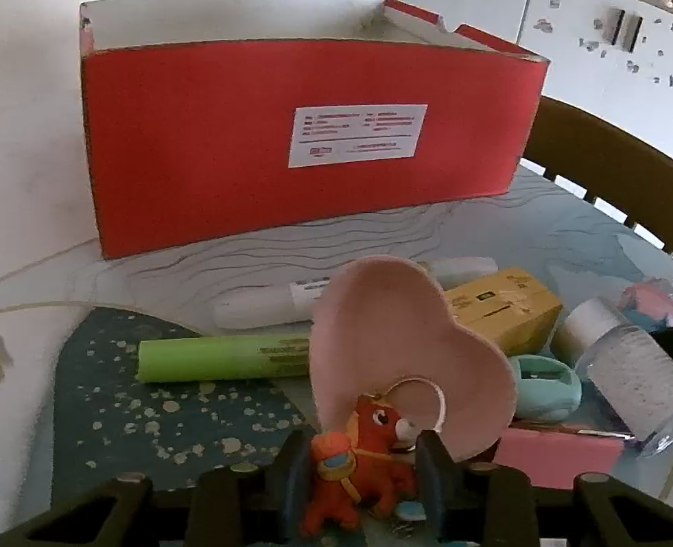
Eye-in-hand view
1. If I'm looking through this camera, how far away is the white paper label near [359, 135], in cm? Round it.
26 cm
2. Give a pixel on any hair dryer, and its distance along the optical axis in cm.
This photo doesn't show any hair dryer.
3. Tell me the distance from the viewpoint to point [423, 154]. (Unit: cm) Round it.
29 cm
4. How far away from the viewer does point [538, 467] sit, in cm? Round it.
15 cm
